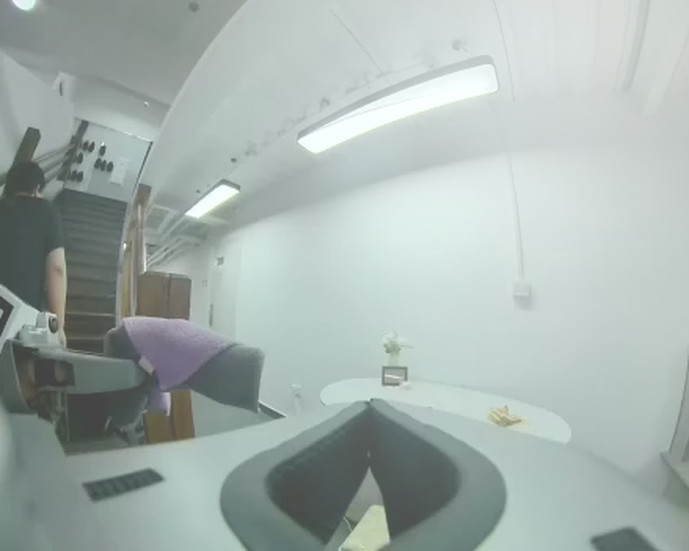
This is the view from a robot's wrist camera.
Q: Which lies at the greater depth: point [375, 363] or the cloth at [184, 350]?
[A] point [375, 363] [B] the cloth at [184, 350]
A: A
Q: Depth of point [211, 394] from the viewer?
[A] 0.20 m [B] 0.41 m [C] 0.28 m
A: A
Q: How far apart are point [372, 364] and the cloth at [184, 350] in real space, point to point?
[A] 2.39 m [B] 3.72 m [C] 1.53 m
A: C
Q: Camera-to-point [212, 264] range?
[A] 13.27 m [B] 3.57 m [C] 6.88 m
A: B
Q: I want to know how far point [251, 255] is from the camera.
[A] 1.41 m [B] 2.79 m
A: B
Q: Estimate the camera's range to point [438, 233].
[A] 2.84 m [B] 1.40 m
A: B
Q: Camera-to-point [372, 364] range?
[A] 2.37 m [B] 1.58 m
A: B
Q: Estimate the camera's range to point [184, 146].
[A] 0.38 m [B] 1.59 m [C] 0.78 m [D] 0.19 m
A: B
